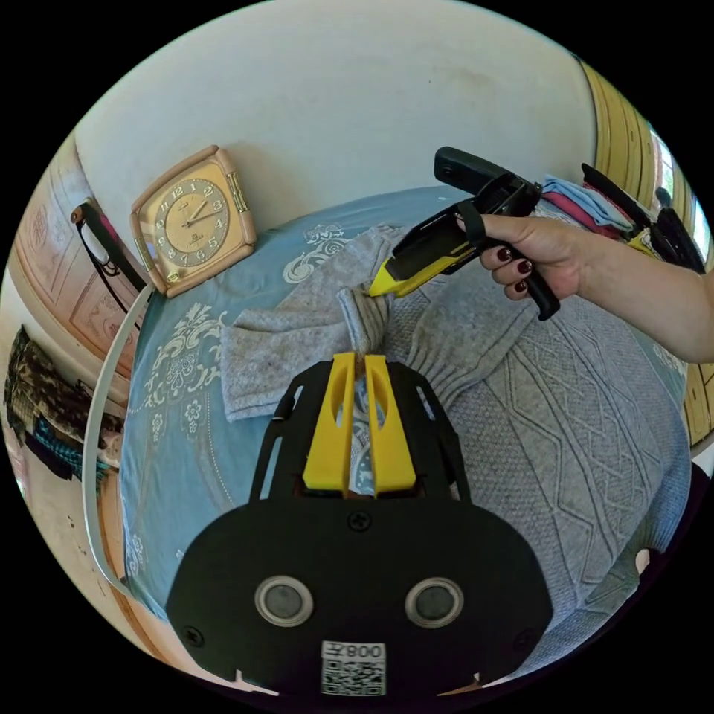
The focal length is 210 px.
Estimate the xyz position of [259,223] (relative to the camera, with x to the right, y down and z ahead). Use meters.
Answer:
(-0.271, -0.380, 0.455)

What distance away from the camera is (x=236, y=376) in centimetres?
21.3

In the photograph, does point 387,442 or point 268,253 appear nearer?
point 387,442

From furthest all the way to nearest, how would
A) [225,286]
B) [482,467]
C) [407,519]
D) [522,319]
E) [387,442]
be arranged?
[225,286]
[522,319]
[482,467]
[387,442]
[407,519]

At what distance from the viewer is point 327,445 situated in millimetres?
72

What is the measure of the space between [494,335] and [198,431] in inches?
14.81

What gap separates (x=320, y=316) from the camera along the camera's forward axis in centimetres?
25.0

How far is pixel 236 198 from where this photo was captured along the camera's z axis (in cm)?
32.4

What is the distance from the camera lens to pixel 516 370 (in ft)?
0.576

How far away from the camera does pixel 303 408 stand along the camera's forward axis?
0.279ft

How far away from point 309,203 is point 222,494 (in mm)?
635

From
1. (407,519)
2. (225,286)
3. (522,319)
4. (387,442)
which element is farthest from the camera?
(225,286)

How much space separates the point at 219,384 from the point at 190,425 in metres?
0.073

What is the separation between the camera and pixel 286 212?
1.494ft

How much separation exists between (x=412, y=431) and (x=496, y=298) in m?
0.238

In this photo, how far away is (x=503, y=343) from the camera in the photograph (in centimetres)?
19.2

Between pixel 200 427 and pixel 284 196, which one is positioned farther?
pixel 284 196

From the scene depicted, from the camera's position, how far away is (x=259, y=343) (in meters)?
0.233

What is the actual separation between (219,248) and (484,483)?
2.067 feet

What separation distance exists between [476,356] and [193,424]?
0.354 metres

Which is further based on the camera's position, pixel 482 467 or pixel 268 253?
pixel 268 253

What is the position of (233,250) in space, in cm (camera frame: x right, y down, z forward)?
(-29.9, -26.7, 39.8)

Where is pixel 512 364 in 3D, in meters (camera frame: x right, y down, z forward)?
(0.157, 0.001, 0.180)
